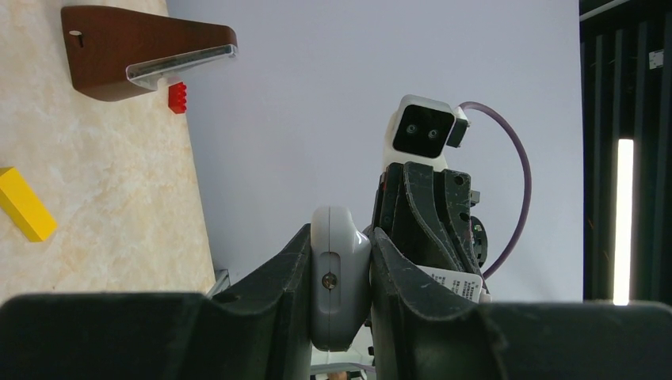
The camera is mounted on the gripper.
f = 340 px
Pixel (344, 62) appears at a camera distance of 79.6 cm.
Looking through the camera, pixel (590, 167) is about 231.2 cm away.
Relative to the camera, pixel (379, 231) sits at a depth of 13.7 cm.
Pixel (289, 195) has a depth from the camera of 84.0 cm.
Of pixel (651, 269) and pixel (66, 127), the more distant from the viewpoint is pixel (651, 269).
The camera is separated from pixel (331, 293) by 11.0 cm.
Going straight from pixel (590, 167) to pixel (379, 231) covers 275.8 cm.
